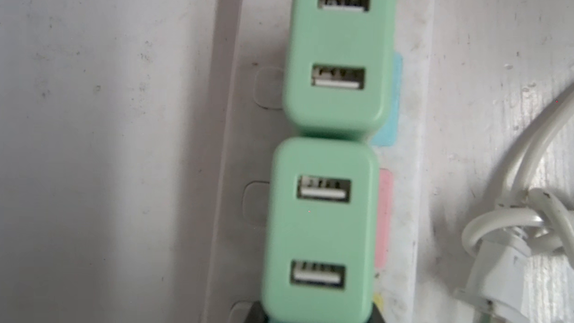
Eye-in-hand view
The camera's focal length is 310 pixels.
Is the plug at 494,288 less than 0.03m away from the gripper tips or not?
nope

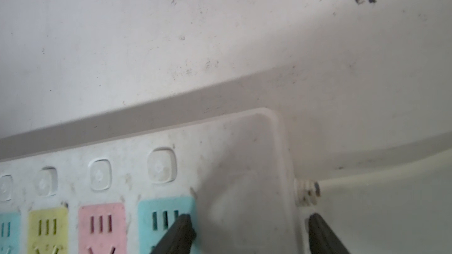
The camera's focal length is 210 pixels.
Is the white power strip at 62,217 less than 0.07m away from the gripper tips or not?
nope

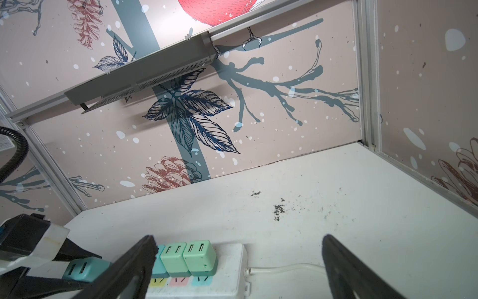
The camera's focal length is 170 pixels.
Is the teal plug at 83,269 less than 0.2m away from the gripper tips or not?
nope

